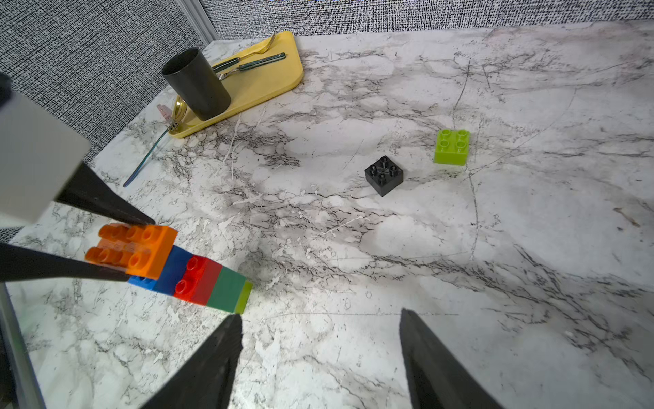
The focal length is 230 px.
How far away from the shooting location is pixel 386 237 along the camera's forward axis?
0.247m

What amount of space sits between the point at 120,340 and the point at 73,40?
25.72 inches

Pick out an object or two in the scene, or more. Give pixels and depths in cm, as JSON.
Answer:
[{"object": "spoon", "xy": [145, 159], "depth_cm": 47.1}, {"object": "loose black lego brick", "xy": [384, 176], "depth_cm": 26.0}, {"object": "red block", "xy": [198, 280], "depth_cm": 17.7}, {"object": "loose lime brick", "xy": [452, 147], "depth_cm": 25.6}]

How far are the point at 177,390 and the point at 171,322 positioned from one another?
10.63 inches

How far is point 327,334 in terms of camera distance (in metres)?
0.218

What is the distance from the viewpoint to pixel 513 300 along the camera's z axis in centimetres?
18.9

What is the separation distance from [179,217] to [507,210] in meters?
0.428

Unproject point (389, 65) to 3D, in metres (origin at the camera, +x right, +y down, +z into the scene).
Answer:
(0.120, -0.211, 0.391)

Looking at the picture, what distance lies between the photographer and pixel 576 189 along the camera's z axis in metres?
0.215

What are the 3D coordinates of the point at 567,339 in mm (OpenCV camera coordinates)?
(184, 97, 169)

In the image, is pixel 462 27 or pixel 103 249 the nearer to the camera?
pixel 103 249

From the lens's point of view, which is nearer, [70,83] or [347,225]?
[347,225]

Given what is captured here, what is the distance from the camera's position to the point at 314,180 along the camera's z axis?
31.7cm

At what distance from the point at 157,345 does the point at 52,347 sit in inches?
7.00

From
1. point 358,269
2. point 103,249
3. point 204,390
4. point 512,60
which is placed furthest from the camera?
point 512,60

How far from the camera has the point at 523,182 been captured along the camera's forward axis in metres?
0.233

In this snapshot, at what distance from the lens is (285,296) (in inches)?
9.78

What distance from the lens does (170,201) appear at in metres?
0.388
